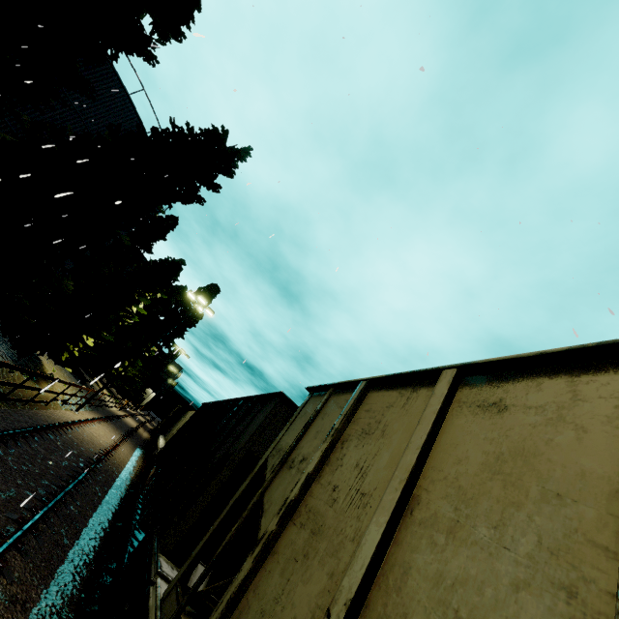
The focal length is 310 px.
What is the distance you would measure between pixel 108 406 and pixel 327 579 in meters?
37.2

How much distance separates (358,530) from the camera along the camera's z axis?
6.51 feet

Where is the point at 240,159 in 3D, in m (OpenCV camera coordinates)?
(-3.62, -7.87, 16.19)

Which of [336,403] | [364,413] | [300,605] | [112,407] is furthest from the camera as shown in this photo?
[112,407]

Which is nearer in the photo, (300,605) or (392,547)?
(392,547)

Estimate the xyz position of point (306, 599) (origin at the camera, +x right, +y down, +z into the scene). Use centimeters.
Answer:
(-2, 176, 189)

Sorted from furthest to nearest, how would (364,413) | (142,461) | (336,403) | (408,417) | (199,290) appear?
1. (199,290)
2. (142,461)
3. (336,403)
4. (364,413)
5. (408,417)

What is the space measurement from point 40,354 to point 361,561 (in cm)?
2010

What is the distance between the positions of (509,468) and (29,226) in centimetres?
1478

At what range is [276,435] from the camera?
18.2 feet

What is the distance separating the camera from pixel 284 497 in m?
2.96

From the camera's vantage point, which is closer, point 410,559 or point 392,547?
point 410,559

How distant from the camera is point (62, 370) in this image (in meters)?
22.0

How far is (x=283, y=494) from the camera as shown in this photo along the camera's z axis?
3020mm

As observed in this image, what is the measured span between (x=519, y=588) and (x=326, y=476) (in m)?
1.71

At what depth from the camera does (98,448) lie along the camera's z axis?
1442cm

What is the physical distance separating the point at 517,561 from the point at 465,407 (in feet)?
3.08

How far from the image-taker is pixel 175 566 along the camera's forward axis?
4.43 meters

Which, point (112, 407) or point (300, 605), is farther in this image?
point (112, 407)

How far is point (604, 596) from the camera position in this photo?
39.6 inches

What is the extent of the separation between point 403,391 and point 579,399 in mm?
1384

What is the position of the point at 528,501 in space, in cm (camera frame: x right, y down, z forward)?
(98, 86, 138)

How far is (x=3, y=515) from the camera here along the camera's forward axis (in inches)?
214
